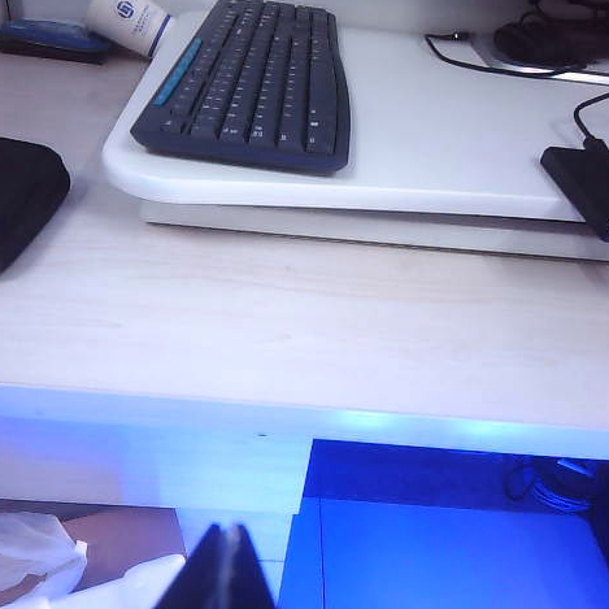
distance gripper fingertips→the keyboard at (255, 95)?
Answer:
~0.404 m
